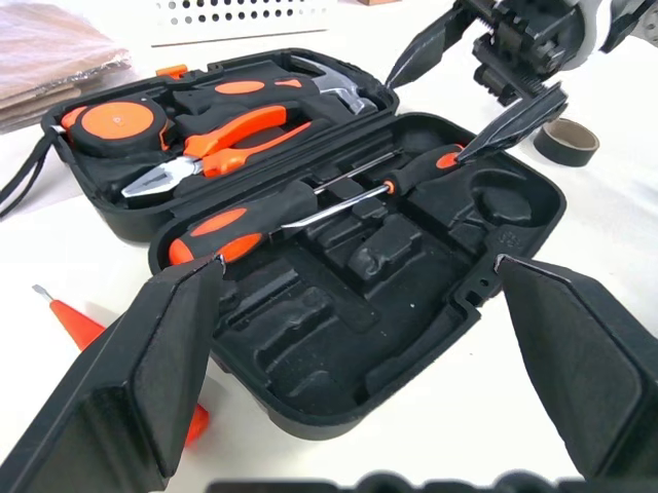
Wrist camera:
Prompt: I'd like the distance from the camera to the surface at 318,81. Report lengths in inches. Leave out the unit.
Response: 13

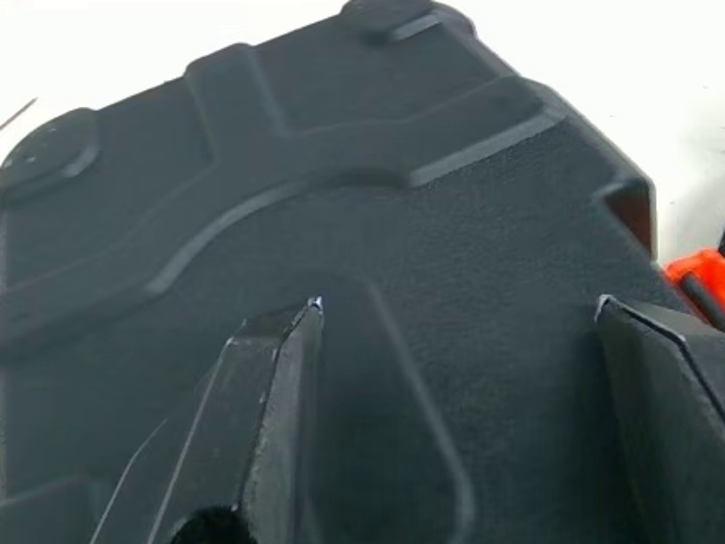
Prompt: I'd like the distance from the camera to the surface at 504,198. Report lengths in inches. Leave out the unit.
Response: 5

